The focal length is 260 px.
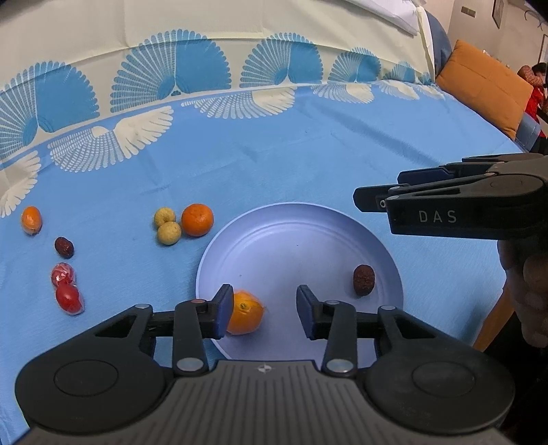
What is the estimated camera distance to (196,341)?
0.235ft

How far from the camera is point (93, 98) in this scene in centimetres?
37.3

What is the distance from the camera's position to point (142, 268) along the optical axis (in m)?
0.256

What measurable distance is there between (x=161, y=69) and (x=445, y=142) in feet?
2.312

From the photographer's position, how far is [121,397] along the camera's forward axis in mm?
42

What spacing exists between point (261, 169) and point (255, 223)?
123mm

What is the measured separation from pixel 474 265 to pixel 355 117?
1.293ft

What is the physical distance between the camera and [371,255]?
10.57 inches

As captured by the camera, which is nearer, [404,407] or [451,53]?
[404,407]

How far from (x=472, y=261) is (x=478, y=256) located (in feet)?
0.076

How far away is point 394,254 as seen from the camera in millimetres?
284

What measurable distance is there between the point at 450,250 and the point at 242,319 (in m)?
0.300

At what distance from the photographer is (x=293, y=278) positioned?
0.257m

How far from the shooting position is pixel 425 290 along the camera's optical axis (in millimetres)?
254

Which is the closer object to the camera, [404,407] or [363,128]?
[404,407]

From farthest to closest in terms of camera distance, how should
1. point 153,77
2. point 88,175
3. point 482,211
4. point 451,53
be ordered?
point 451,53
point 153,77
point 88,175
point 482,211

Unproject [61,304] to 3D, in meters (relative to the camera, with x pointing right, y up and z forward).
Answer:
(-0.209, -0.078, 0.188)

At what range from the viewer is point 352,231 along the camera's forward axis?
0.283 metres

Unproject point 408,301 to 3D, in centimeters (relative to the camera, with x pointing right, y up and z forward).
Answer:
(15.8, -8.1, 24.4)

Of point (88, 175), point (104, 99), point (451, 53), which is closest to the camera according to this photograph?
point (88, 175)

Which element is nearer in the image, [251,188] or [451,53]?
[251,188]

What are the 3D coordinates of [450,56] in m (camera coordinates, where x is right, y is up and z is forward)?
(1.033, 0.964, 0.888)

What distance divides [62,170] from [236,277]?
1.281ft
